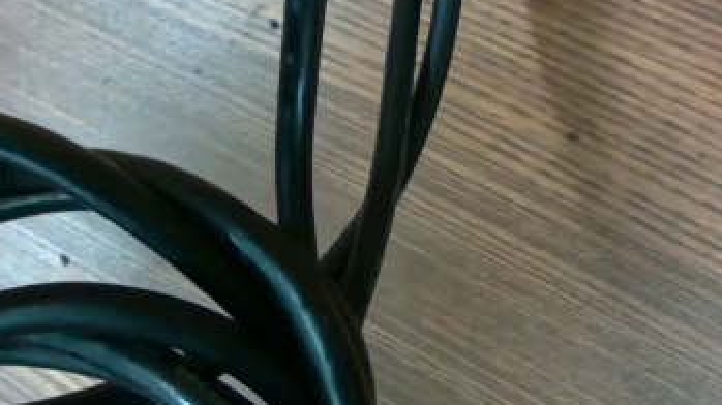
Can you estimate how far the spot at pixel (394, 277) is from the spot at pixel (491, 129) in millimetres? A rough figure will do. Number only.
51
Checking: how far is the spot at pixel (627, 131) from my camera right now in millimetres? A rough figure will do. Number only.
172
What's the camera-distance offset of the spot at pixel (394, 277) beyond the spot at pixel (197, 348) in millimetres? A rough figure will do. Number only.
123
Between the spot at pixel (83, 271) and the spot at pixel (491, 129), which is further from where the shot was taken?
spot at pixel (83, 271)
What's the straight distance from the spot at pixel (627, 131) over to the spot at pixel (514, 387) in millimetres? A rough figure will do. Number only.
78
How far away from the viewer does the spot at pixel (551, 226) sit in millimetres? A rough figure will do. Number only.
182
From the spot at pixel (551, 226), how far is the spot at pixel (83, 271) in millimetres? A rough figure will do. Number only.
158
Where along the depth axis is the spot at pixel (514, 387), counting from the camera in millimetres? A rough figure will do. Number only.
193
